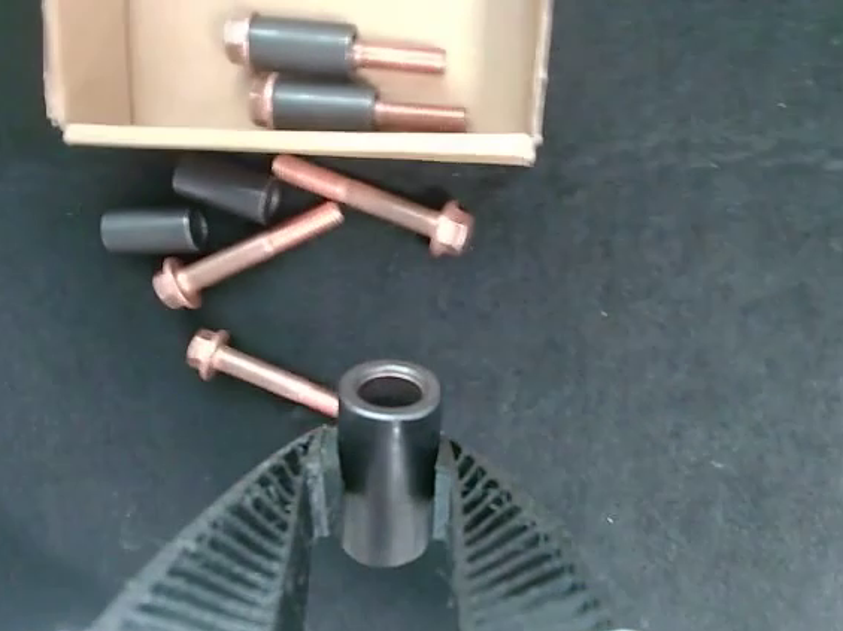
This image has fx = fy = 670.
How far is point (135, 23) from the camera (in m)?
0.249
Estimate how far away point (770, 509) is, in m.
0.251
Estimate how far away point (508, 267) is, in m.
0.251
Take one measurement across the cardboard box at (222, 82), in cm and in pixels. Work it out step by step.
Actual size ≈ 15.9 cm
Endpoints: (45, 82), (545, 82)
Apparent size = 545 - 45 = 500 px
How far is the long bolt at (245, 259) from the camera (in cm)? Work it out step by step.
Actual size ≈ 6.6 cm
Endpoints: (157, 291), (321, 233)
Apparent size = √((321 - 157)² + (291 - 233)²) = 174 px
Depth = focal length · actual size / apparent size = 670 · 6.6 / 174 = 25.4 cm
